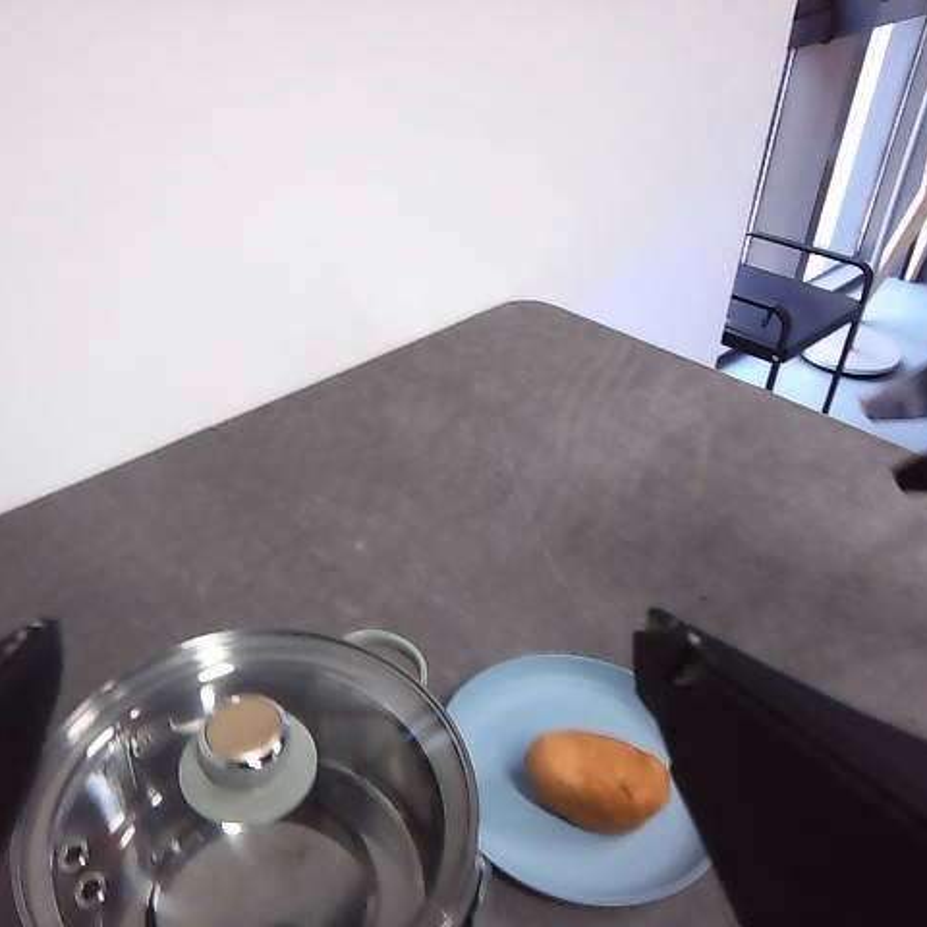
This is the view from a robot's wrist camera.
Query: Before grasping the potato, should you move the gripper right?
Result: yes
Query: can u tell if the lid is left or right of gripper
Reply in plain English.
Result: In this image, the lid sits on the gripper's left.
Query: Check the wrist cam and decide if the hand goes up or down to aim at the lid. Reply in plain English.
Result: In my own camera frame, to point at the lid I have to go down.
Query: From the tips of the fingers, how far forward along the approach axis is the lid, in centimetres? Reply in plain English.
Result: Depth-wise, along the approach, the lid lies in front of the fingers by 23.8 centimetres.
